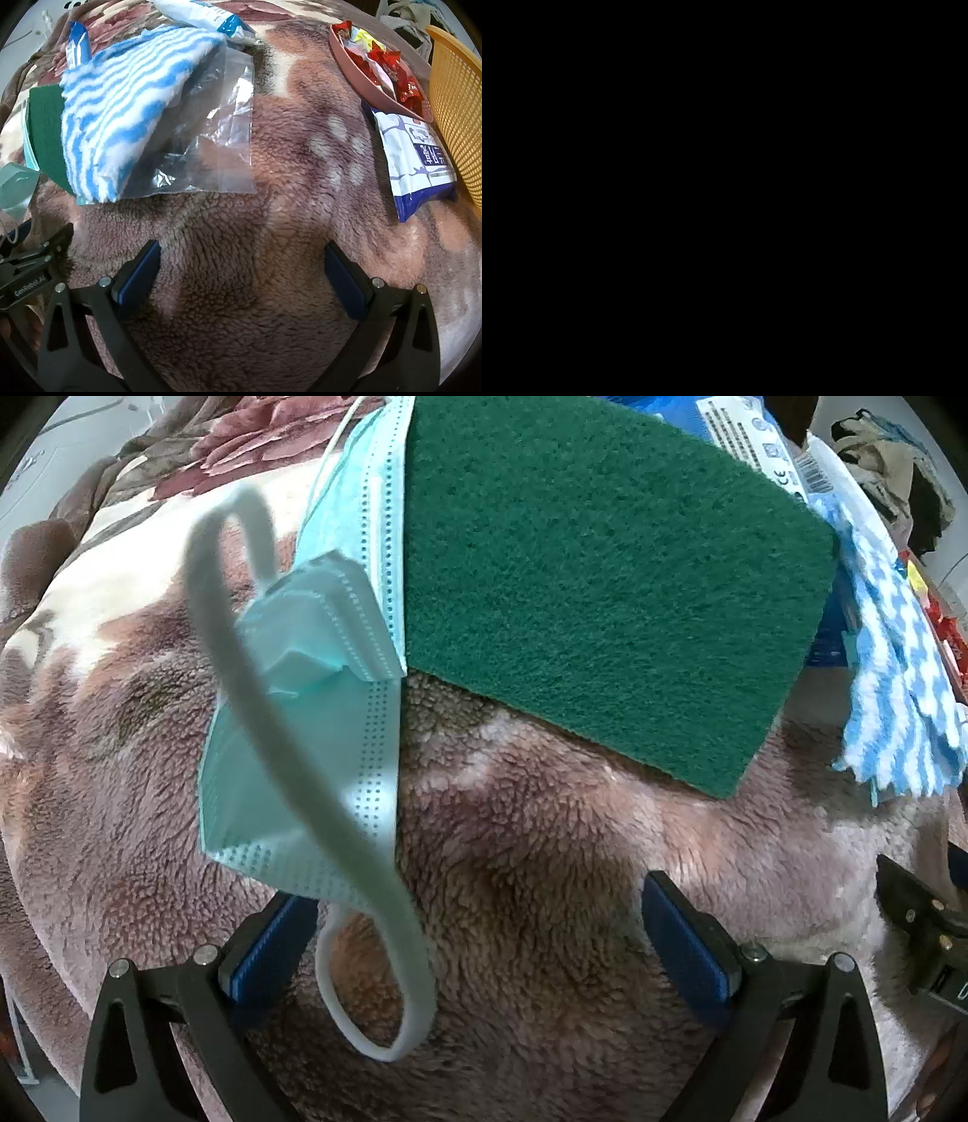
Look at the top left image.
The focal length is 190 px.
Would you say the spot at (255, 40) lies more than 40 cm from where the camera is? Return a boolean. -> false
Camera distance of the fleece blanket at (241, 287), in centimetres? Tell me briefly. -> The estimated depth of the fleece blanket at (241, 287) from the camera is 18 cm.
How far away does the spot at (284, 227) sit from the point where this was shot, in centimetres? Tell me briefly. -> The camera is separated from the spot at (284, 227) by 20 cm.
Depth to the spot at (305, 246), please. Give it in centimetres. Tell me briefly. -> The distance between the lens and the spot at (305, 246) is 20 cm.
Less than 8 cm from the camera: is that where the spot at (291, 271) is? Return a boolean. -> false
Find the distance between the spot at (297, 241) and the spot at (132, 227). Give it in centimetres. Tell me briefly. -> Straight-line distance, the spot at (297, 241) to the spot at (132, 227): 20 cm.
